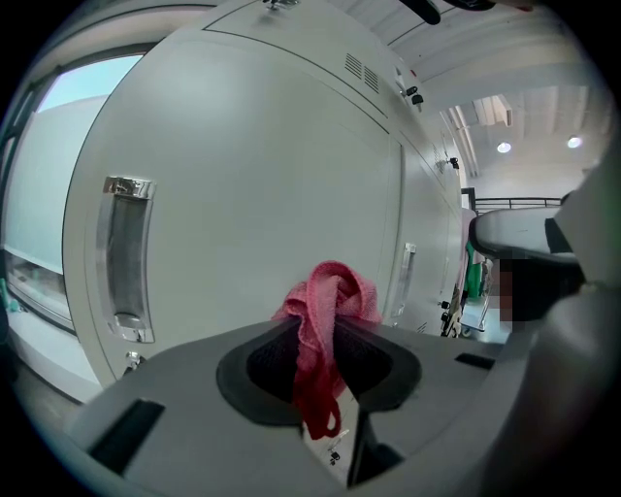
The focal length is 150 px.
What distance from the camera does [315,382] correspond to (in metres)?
0.078

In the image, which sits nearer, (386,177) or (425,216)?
(386,177)

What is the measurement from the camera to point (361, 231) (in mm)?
140

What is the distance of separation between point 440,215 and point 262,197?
377 millimetres

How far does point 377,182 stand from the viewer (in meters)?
0.150

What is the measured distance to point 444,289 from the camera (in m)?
0.363

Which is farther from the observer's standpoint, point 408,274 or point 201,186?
point 408,274

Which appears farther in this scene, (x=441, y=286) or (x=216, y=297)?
(x=441, y=286)

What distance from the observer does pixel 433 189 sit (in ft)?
0.807

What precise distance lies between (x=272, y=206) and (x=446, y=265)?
49.3 centimetres

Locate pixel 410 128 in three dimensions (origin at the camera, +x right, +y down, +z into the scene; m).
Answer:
(0.183, -0.221, 0.198)

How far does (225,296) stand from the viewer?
0.085m

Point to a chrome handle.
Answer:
[128, 258]

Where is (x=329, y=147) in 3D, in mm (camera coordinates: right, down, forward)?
(15, -88, 115)

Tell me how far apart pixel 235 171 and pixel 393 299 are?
224mm

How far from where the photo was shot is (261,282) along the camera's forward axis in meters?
0.097

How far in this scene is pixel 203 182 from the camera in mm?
73

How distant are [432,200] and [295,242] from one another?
0.995 ft
